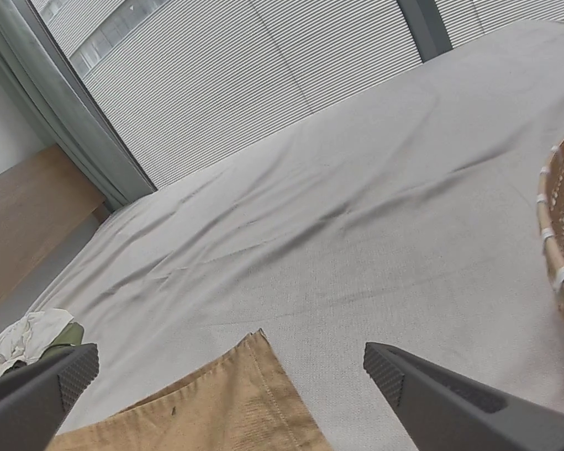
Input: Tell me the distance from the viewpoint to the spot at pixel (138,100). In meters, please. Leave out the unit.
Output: 1.125
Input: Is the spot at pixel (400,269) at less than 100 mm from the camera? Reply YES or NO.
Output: NO.
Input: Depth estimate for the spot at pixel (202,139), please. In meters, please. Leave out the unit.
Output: 1.215
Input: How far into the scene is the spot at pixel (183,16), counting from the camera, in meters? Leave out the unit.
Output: 0.924
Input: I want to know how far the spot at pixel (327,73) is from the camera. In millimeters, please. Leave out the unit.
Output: 1033
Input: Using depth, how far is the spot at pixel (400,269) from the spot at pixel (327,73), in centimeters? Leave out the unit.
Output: 97.1
